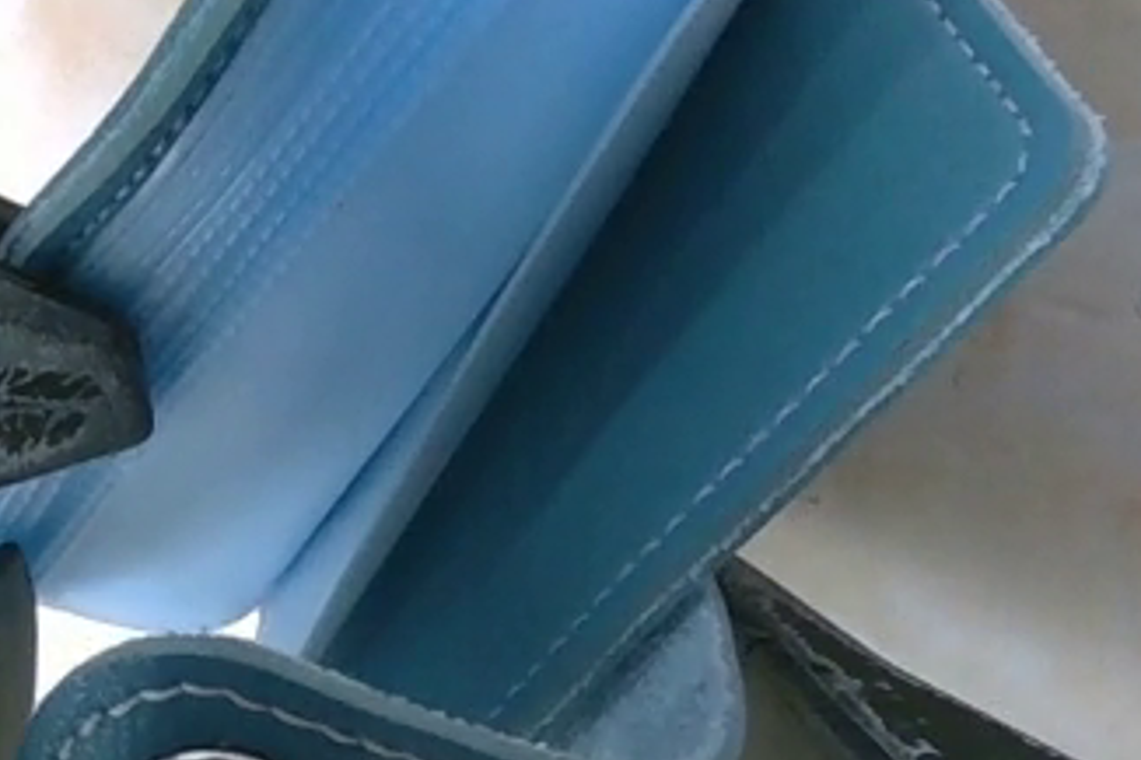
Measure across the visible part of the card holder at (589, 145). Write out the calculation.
Actual size ≈ 5.5 cm
Edge pixels: (116, 105), (764, 514)
Size in the image = √((764 − 116)² + (514 − 105)²) = 766 px
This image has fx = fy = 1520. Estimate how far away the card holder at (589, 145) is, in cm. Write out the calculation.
Depth = focal length × actual size / size in the image = 1520 × 5.5 / 766 = 10.9 cm
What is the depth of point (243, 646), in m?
0.09
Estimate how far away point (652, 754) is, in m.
0.10
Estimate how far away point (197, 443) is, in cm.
12.8
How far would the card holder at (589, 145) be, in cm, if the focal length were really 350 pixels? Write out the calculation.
Depth = focal length × actual size / size in the image = 350 × 5.5 / 766 = 2.5 cm
